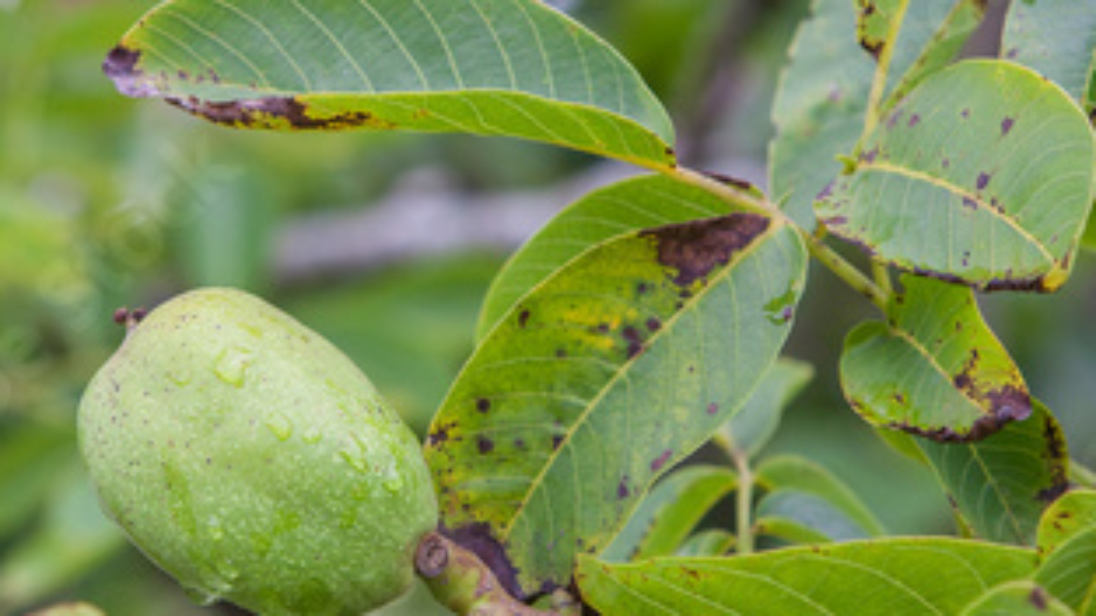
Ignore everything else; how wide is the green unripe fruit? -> About 1.4 inches.
